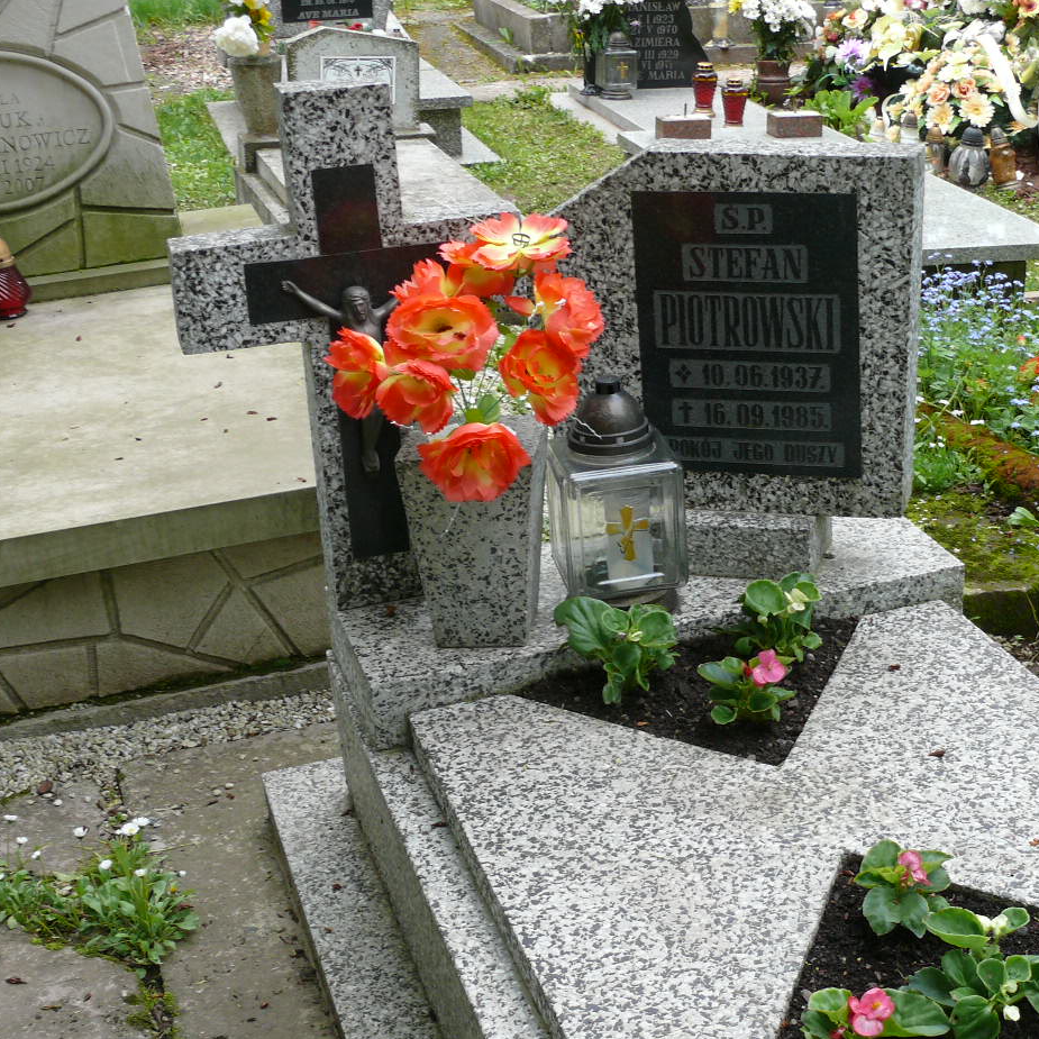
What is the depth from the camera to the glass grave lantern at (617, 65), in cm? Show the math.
Edge pixels: (617, 30), (617, 99)
Actual span across the view ~ 28.6 cm
Span in the image = 99 - 30 = 69 px
Focal length ~ 1810 px
Depth = focal length * actual span / span in the image = 1810 * 28.6 / 69 = 750.2 cm
